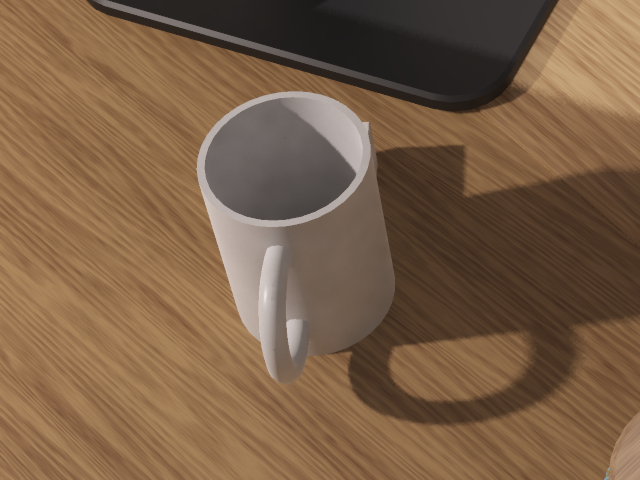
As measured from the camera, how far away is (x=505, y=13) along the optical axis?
2.671 feet

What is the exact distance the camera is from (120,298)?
76.2 centimetres

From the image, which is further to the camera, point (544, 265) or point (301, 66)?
point (301, 66)

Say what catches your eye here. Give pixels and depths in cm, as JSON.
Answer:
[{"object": "mug", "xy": [307, 253], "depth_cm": 67.8}]

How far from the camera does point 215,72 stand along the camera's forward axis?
83.2 cm

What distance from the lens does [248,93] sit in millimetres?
822

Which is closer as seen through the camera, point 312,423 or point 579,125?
point 312,423

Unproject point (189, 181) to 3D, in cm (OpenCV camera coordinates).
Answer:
(-5.6, -2.5, 79.5)

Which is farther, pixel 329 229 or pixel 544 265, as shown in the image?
pixel 544 265

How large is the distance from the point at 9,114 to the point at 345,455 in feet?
0.804

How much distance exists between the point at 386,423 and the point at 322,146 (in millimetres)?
111

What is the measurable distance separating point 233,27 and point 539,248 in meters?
0.184

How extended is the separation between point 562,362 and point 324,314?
94 mm

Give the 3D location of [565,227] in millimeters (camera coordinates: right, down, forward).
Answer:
(100, -5, 752)

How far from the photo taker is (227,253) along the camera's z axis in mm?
698

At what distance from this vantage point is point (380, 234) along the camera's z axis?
707 millimetres

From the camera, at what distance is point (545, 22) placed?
2.684 ft

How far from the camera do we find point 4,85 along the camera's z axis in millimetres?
846
